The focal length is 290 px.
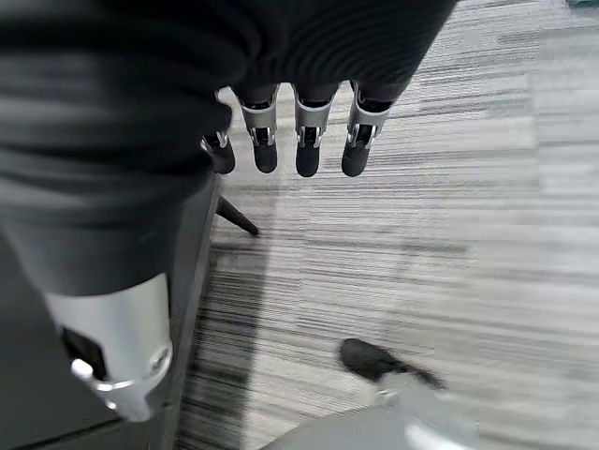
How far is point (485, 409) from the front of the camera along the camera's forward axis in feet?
1.65

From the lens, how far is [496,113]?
626mm

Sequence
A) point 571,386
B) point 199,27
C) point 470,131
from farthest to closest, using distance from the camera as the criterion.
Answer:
point 470,131 → point 571,386 → point 199,27

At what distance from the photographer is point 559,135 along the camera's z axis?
577mm

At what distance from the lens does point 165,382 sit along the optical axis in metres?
0.41

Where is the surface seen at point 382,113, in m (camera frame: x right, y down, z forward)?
(0.041, -0.054, 0.127)

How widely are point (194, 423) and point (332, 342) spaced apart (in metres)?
0.36

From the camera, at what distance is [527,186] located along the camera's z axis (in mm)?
573

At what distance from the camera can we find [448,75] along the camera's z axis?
0.68 metres

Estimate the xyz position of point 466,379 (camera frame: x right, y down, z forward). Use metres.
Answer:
(0.318, 0.248, 0.523)

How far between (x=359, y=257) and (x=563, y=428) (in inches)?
16.75

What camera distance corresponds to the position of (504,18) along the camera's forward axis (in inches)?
26.58

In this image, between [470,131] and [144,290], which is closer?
[144,290]

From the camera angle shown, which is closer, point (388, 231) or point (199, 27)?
point (199, 27)

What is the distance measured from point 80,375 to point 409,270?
602 mm

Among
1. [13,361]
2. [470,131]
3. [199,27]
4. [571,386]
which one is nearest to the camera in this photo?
[199,27]

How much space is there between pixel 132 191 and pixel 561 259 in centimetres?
70.0

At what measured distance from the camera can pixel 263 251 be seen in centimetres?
72.0

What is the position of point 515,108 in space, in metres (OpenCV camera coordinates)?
(0.477, -0.273, 0.617)

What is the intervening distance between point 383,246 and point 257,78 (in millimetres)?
588

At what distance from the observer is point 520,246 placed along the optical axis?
55.0 centimetres

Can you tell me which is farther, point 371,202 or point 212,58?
point 371,202

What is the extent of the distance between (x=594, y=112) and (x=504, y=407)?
1.918ft
